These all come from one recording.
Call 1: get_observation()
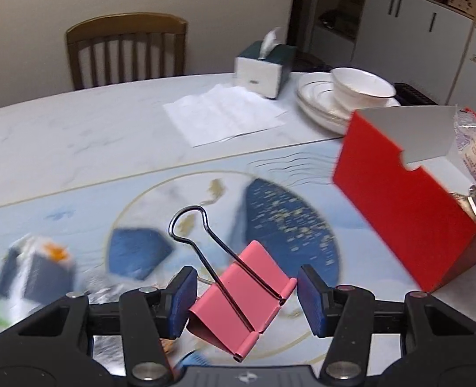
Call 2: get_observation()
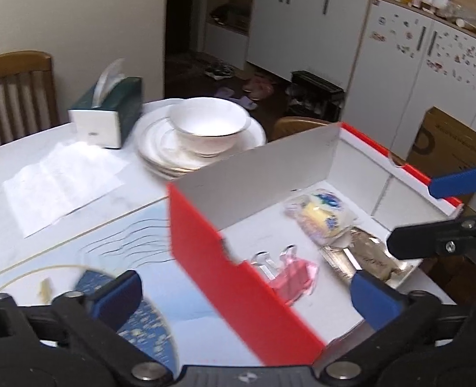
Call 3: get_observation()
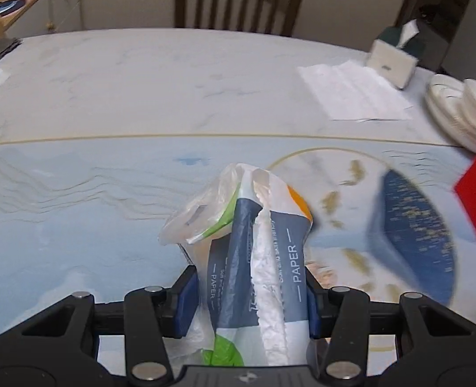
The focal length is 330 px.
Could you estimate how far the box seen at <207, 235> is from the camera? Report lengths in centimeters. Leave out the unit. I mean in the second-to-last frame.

28.7

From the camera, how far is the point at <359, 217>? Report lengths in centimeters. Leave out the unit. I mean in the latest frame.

34.2

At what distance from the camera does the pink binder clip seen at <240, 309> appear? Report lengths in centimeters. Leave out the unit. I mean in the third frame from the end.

13.5

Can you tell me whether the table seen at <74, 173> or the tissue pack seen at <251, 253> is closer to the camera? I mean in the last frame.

tissue pack

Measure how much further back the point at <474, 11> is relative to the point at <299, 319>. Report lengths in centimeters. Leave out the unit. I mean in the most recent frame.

166.7

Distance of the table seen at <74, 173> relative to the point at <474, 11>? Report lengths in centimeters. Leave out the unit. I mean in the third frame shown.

281.4

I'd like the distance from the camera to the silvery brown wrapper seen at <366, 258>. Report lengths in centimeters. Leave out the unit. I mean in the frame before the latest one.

36.0

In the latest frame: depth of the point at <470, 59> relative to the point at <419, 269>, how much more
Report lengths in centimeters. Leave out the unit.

162.1

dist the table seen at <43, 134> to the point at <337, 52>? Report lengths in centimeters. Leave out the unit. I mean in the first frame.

283.6

